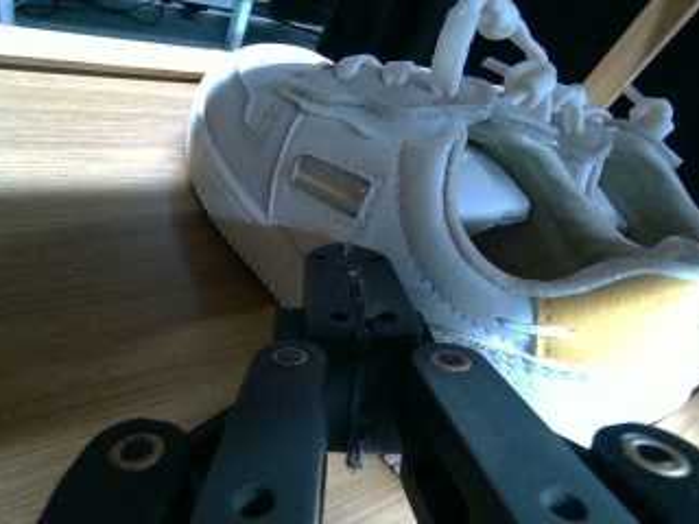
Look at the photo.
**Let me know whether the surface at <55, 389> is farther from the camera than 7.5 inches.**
Nope

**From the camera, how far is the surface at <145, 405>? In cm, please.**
Somewhere near 10.1 centimetres.

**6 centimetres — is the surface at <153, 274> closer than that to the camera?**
Nope

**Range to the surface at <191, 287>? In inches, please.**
About 5.0 inches.

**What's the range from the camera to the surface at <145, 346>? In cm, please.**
Its depth is about 11.0 centimetres.

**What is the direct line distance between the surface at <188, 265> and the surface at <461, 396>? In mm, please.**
About 92 millimetres.

